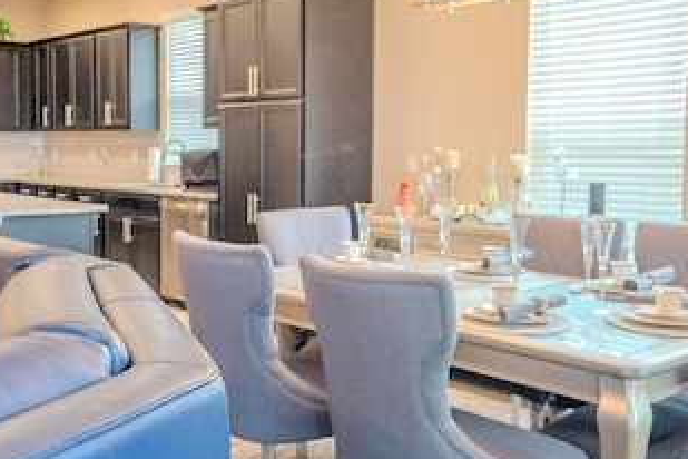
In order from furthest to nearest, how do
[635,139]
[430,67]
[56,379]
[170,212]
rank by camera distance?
[170,212], [430,67], [635,139], [56,379]

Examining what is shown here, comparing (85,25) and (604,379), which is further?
(85,25)

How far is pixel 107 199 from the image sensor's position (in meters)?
6.74

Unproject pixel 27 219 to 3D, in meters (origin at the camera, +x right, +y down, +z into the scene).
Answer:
(-1.80, -0.06, 4.53)

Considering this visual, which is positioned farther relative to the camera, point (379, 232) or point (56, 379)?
point (379, 232)

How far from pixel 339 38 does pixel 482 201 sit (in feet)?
4.61

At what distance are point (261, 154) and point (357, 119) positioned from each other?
666 mm

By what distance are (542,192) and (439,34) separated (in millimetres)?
1148

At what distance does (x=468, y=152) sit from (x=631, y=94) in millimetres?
966

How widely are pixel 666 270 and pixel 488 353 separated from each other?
907mm

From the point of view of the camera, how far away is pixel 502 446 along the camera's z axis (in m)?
2.15

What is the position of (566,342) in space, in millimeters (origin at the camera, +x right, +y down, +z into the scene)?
(556, 283, 2157)

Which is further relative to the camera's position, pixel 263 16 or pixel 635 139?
pixel 263 16

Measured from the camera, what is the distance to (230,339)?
248 centimetres

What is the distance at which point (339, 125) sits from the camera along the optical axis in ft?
17.3

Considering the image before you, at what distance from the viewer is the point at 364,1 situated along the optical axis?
5330mm

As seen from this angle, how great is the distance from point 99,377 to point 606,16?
3.88 m

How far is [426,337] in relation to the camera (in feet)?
6.27

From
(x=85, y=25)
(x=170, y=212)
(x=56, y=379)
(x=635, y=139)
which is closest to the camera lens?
(x=56, y=379)

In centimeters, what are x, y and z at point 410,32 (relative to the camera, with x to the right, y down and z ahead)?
(41, -123, 517)

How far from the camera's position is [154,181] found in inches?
274

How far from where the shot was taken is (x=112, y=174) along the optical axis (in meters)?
7.87

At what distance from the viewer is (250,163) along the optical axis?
547 centimetres
